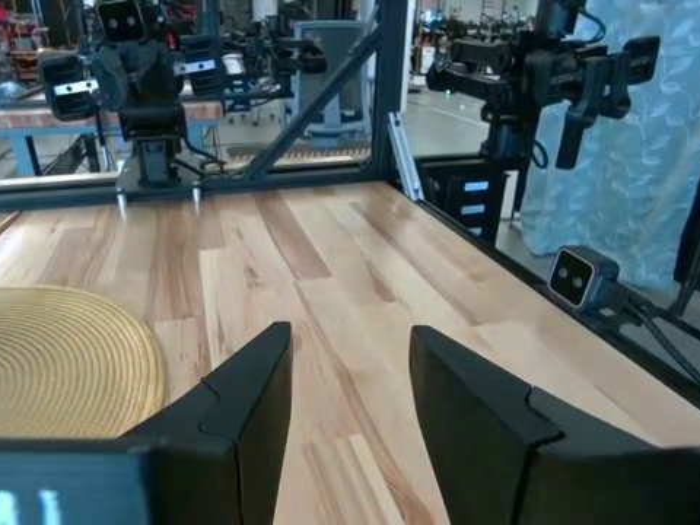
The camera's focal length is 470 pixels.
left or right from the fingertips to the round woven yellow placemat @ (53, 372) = left
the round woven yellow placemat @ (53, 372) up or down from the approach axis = down
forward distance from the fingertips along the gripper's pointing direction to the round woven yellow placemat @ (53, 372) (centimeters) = 20.2
